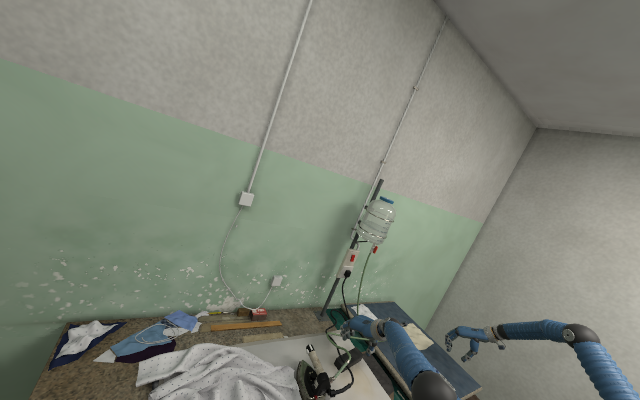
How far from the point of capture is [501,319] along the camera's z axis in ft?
7.057

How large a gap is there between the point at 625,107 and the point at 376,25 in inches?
65.40

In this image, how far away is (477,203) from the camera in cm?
221.4

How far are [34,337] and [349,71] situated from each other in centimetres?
173.1

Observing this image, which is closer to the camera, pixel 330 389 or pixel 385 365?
pixel 330 389

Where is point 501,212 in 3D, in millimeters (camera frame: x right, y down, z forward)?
(1754, 121, 2314)

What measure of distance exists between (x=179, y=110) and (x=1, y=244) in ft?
2.394

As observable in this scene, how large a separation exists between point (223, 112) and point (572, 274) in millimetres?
2677

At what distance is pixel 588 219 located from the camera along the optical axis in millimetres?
1846

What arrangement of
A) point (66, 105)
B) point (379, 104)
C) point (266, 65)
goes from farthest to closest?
point (379, 104)
point (266, 65)
point (66, 105)

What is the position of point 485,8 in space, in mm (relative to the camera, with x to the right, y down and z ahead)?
(801, -927, 1159)

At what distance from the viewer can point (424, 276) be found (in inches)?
88.09

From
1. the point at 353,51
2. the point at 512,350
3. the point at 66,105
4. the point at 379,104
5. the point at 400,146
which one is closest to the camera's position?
the point at 66,105

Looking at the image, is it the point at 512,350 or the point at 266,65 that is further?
the point at 512,350

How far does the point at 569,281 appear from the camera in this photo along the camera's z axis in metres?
1.862

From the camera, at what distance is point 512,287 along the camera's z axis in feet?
7.000

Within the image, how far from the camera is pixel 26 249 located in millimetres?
834

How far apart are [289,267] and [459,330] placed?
1.118 meters

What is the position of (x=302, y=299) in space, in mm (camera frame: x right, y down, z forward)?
(-115, 655, 1576)

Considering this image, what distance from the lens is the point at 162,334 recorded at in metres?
1.069

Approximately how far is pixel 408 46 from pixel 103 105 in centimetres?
137.0

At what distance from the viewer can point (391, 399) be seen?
121.9 centimetres

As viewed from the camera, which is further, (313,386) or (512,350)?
(512,350)
